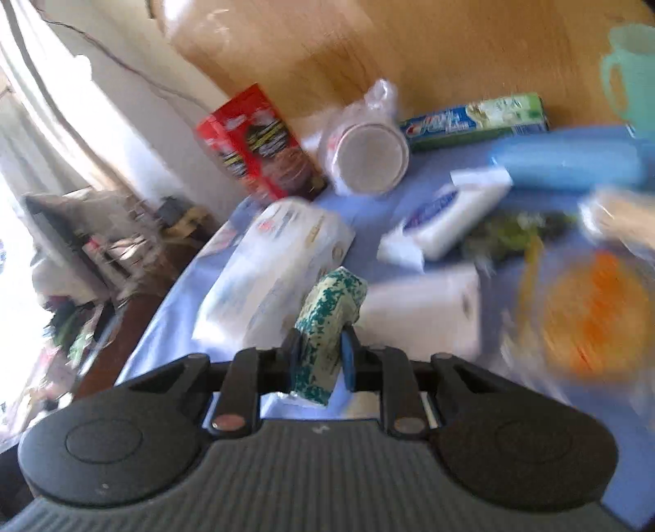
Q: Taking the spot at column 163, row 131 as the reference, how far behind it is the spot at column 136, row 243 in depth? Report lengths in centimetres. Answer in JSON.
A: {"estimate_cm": 9.2}
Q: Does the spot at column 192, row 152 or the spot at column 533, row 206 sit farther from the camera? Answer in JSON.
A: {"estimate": "spot at column 192, row 152"}
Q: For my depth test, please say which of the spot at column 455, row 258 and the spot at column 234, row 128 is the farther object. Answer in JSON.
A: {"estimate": "spot at column 234, row 128"}
